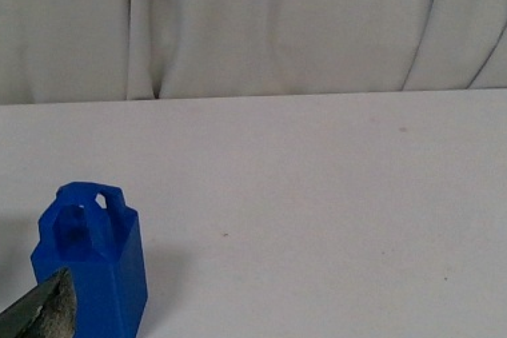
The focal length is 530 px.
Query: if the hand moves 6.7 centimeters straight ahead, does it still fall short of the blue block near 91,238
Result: yes
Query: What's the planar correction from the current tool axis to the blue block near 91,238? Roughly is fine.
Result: The gripper should go 0.08 meters to the left and 0.10 meters down.
